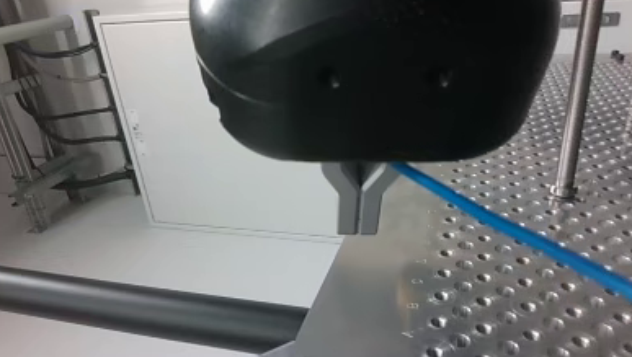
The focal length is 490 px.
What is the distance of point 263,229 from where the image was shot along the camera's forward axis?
1624 mm

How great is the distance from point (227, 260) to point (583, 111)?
1.320m

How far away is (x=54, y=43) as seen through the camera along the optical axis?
1.800 m

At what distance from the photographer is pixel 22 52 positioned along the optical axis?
5.568 feet

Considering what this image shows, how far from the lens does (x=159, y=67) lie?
1.472 meters

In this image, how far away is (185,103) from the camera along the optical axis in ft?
4.933

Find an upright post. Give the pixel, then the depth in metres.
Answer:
(578, 93), 0.306 metres

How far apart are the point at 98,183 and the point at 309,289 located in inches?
41.14

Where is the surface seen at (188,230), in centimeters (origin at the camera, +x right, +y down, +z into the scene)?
(-44.0, 18.1, 171.2)

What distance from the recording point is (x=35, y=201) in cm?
175.0

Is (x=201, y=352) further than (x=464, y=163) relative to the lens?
Yes

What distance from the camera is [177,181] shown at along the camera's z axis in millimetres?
1643

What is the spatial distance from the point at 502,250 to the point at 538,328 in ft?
0.227

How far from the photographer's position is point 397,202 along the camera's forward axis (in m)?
0.343

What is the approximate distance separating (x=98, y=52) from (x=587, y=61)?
1792mm

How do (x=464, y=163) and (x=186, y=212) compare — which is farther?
(x=186, y=212)

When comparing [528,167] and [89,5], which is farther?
[89,5]

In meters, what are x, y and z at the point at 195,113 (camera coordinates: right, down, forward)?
(-0.363, -0.196, 1.507)
